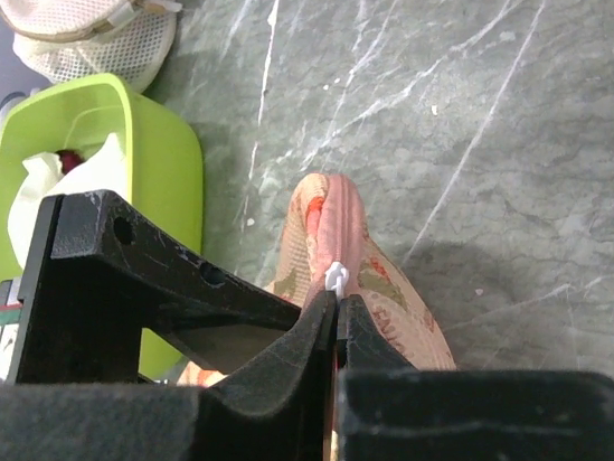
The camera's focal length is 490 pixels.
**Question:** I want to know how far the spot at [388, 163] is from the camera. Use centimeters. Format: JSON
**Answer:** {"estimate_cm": 30.1}

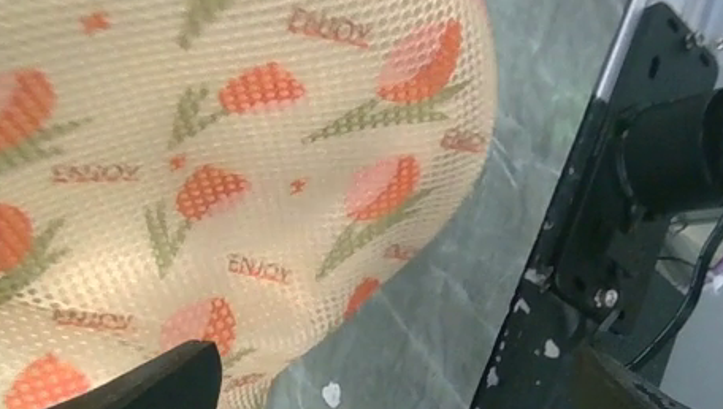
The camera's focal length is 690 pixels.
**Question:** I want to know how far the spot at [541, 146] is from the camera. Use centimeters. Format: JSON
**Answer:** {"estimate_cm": 37.3}

